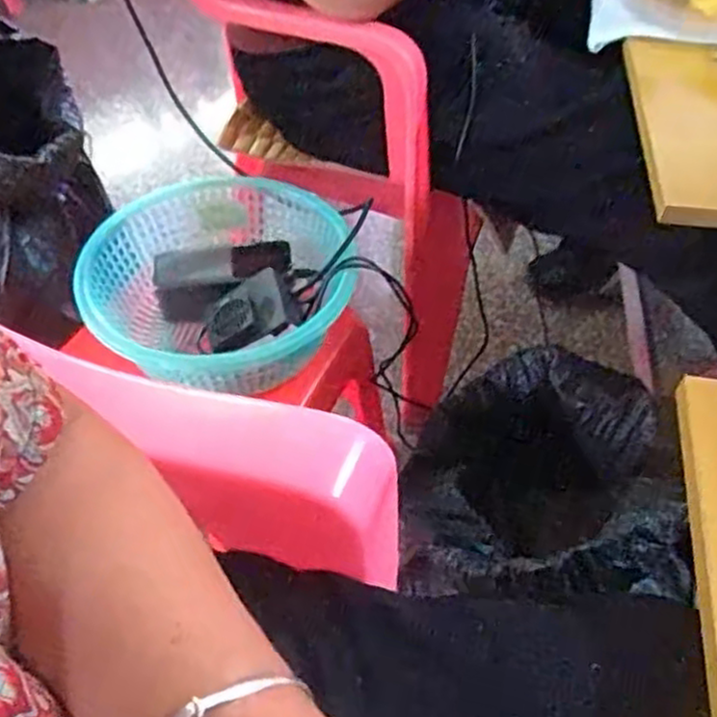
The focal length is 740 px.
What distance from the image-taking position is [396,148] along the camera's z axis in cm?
75.7

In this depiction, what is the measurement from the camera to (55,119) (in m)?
0.700

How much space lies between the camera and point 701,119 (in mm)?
557

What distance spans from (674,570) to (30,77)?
27.58 inches

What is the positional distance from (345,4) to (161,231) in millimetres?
270

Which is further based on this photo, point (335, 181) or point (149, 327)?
point (335, 181)

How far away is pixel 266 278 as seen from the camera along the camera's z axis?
0.669m

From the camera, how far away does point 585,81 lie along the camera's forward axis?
2.111 ft

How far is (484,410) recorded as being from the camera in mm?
775

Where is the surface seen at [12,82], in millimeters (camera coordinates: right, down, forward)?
(-322, -257, 691)

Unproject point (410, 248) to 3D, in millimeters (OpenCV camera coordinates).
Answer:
(58, -124, 835)

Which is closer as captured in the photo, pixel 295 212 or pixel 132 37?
pixel 295 212

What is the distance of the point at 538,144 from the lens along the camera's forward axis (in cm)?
69.0

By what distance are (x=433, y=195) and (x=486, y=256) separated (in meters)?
0.442

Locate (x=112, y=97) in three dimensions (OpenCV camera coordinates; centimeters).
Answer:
(-51.1, -54.1, 154.2)

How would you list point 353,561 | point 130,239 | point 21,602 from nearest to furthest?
point 21,602 → point 353,561 → point 130,239

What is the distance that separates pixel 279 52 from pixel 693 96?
15.24 inches

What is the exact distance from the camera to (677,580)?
55.1 centimetres

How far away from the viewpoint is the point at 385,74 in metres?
0.690

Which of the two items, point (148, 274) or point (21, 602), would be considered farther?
point (148, 274)

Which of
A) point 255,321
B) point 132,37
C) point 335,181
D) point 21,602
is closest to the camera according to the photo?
point 21,602

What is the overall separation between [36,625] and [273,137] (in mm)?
686

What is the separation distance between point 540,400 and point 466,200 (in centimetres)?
22.0
